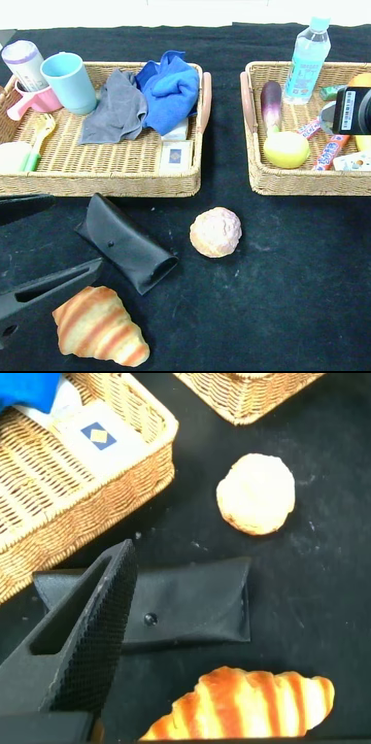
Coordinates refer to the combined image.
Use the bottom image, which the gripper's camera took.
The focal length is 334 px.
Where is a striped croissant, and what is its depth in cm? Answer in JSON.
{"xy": [249, 705], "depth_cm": 22.8}
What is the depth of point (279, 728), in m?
0.228
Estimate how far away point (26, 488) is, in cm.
30.7
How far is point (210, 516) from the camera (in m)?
0.338
